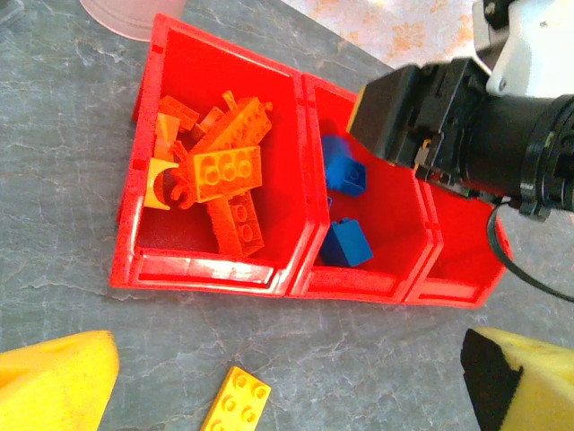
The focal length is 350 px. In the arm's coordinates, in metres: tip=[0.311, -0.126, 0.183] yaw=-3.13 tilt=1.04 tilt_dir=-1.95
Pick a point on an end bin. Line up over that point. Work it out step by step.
End bin: at (458, 265)
Spot straight below the gripper: (147, 376)
Offset right in the image ≈ 0.312 m
Offset up in the image ≈ 0.118 m
Image right, in the arm's axes = (cos(yaw), sin(yaw)) = (cos(-3.13), sin(-3.13)) = (-1.000, -0.012)
Image up, in the arm's axes = (-sin(yaw), cos(yaw)) = (0.012, -1.000)
Move = offset right × image right + offset up × image up = 0.312 × (-1.000, -0.012) + 0.118 × (0.012, -1.000) = (-0.311, -0.122) m
New position = tip + move = (0.311, -0.126) + (-0.311, -0.122) = (0.000, -0.248) m
Distance to move = √((-0.311)² + (-0.122)²) = 0.334 m
Lined up before the move (within 0.02 m)? 0.334 ≥ 0.02, so no
